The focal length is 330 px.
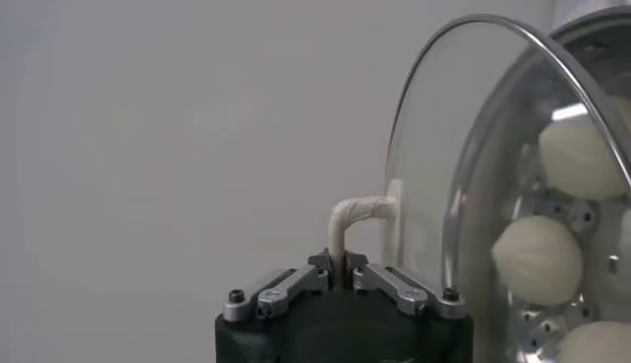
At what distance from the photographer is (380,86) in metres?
0.54

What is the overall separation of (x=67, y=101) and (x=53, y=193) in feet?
0.50

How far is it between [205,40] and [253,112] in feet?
0.45

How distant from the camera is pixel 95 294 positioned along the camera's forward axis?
539mm

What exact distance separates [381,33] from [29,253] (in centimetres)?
67.9

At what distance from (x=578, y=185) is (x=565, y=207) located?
0.181 ft

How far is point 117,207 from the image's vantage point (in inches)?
21.23

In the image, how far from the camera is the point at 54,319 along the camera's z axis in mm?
532

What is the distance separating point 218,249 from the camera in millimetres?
549

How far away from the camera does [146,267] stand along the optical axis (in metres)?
0.54

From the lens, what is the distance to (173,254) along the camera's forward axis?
0.55 m

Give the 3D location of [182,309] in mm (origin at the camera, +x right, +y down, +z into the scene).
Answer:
(-227, 213, 544)

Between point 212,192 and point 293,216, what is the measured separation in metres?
0.14

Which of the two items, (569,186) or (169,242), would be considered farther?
(169,242)

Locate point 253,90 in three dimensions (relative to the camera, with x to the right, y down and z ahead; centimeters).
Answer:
(-10.4, -15.2, 53.5)

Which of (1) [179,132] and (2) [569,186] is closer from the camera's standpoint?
(2) [569,186]

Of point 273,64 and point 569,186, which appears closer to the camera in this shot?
point 569,186

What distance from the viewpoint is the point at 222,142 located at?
54.6cm

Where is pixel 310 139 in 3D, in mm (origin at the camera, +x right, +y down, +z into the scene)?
(-12, -72, 544)

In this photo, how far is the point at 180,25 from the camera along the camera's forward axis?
524 mm

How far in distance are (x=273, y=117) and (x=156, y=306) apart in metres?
0.37
